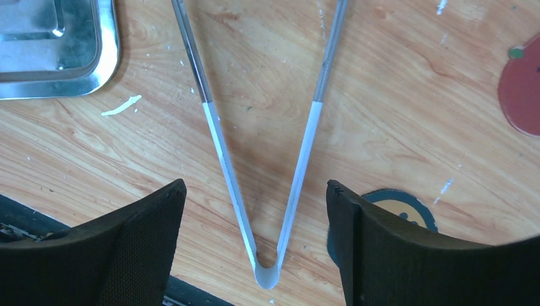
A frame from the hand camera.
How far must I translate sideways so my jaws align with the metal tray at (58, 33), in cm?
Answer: left 14.4
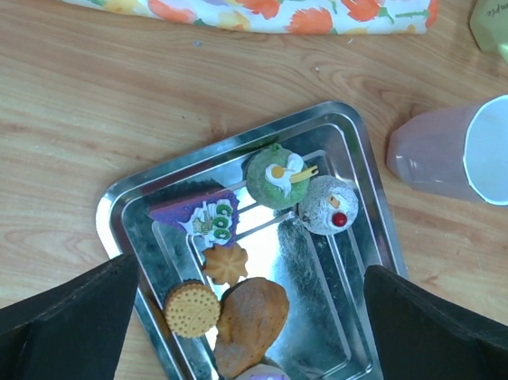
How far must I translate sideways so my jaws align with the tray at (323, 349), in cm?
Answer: right 7.3
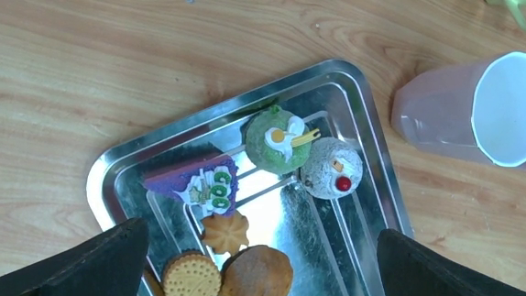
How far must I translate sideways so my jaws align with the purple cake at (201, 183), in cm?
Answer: left 4.8
